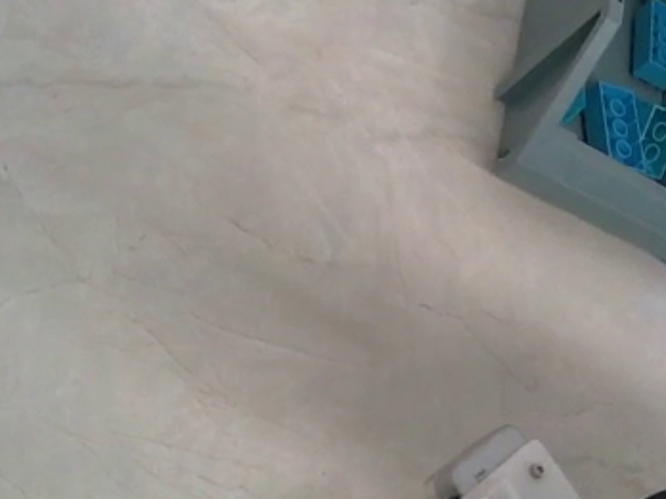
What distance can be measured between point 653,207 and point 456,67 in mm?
154

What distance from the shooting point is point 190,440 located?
0.349 metres

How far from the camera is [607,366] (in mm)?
451

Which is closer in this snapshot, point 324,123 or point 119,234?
point 119,234

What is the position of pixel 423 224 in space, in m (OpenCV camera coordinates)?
(0.053, -0.014, 0.435)

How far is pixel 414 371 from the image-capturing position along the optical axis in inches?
15.80

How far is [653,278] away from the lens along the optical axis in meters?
0.490

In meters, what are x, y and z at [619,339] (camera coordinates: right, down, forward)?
(0.183, 0.058, 0.462)

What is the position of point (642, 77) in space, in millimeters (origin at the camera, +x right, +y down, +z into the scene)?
(232, -130, 543)

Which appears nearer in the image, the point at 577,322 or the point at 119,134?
the point at 119,134

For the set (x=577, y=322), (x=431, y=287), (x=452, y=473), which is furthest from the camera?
(x=577, y=322)

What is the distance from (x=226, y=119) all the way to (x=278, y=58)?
5.3 centimetres

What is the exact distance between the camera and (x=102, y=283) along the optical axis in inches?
14.09

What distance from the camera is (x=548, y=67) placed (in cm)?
43.4

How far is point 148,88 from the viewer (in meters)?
0.399

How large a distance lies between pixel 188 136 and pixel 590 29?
22.4 cm

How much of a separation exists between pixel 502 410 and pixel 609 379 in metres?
0.084

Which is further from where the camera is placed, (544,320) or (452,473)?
(544,320)

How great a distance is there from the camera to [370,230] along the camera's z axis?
0.420 m

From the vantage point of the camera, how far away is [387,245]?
0.421 meters

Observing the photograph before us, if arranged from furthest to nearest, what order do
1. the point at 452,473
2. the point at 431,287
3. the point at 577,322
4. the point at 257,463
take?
the point at 577,322, the point at 431,287, the point at 257,463, the point at 452,473

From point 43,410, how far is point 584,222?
1.102 feet

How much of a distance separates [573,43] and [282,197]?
18.5cm
